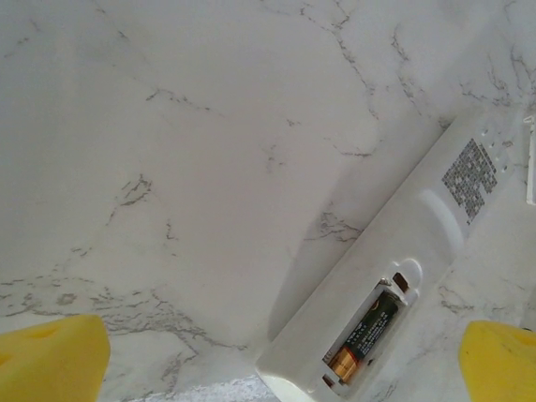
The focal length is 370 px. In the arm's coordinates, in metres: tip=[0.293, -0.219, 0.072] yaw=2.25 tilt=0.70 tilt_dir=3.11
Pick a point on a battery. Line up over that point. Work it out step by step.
Battery: at (362, 339)
Going straight down, the gripper lands at: (211, 294)
Gap right in the image: about 0.062 m
Gap up in the image: about -0.022 m
Image right, in the arm's axes = (cos(yaw), sin(yaw)) = (cos(2.25), sin(2.25)) = (-0.628, 0.778)
Image up, in the arm's axes = (-sin(yaw), cos(yaw)) = (-0.778, -0.628)
Move = gap right * image right + gap up * image up = 0.062 * (-0.628, 0.778) + (-0.022) * (-0.778, -0.628) = (-0.022, 0.062) m
New position = tip + move = (0.293, -0.219) + (-0.022, 0.062) = (0.271, -0.157) m
Distance to move = sqrt((-0.022)^2 + 0.062^2) = 0.066 m
Lined up to begin with (within 0.02 m)? 0.066 >= 0.02, so no
